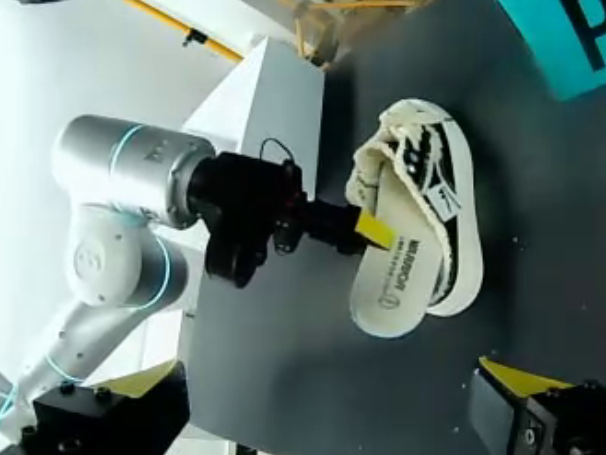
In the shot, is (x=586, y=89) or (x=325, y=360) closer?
(x=586, y=89)

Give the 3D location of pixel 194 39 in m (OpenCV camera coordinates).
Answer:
(-0.457, -0.768, 1.422)

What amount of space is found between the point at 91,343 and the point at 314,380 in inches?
10.99

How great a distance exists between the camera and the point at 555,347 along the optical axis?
0.257m

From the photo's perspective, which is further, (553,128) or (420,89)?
(420,89)

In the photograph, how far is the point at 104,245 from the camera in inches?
14.05

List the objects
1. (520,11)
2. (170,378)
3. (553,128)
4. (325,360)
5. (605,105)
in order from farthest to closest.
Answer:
(325,360), (553,128), (605,105), (520,11), (170,378)

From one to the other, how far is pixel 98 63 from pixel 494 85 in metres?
1.895

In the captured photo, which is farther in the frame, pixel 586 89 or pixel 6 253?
pixel 6 253

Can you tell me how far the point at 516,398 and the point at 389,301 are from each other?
9.91 inches

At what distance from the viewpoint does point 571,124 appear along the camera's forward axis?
0.983ft

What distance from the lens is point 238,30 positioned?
86.88 inches

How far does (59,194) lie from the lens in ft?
4.721

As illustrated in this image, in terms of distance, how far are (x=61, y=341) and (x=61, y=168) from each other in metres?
0.195

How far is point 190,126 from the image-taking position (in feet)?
2.930

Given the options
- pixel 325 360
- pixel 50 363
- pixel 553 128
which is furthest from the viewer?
pixel 325 360

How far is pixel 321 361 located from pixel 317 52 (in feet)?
7.211

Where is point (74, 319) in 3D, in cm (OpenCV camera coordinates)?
(-25.9, 10.2, 37.5)

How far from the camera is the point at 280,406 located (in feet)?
1.662

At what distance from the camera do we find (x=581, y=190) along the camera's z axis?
279 millimetres

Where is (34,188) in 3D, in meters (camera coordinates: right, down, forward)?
(-1.152, -0.167, 1.363)

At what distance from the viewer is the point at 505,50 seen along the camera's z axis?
390mm

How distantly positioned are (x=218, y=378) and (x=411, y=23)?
708 millimetres
